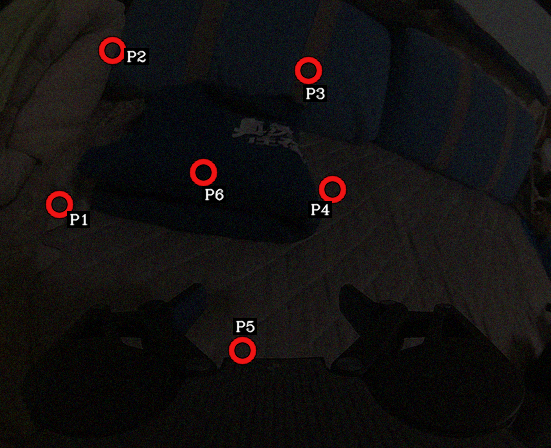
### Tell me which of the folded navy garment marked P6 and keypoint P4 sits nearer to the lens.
the folded navy garment marked P6

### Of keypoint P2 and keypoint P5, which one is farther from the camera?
keypoint P2

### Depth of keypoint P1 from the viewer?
20.5 cm

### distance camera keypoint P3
40.1 cm

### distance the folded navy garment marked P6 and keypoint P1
17.5 cm

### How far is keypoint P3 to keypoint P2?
36.2 cm

